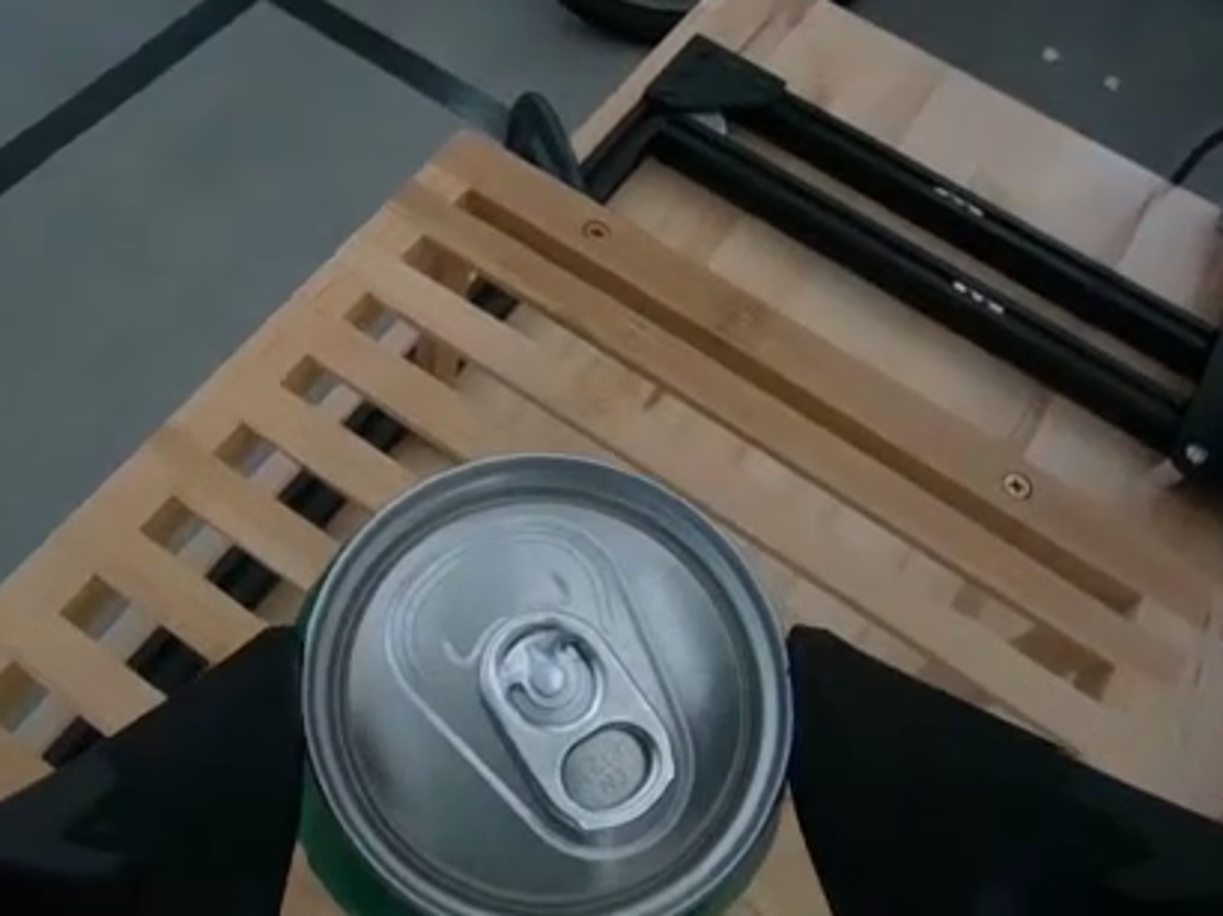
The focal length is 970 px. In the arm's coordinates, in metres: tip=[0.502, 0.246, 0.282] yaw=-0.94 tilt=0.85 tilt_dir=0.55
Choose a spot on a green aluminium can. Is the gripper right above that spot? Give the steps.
Green aluminium can: at (547, 663)
Where the gripper would land: (567, 688)
Offset right in the image ≈ -0.003 m
Offset up in the image ≈ 0.001 m
Image right, in the arm's axes = (cos(yaw), sin(yaw)) = (cos(-0.94), sin(-0.94)) = (0.590, -0.808)
Image up, in the arm's axes = (-sin(yaw), cos(yaw)) = (0.808, 0.590)
Move = offset right × image right + offset up × image up = -0.003 × (0.590, -0.808) + 0.001 × (0.808, 0.590) = (-0.001, 0.003) m
New position = tip + move = (0.502, 0.246) + (-0.001, 0.003) = (0.501, 0.249) m
Length of the move = √((-0.001)² + 0.003²) = 0.003 m
Lined up (within 0.02 m)? 0.003 < 0.02, so yes
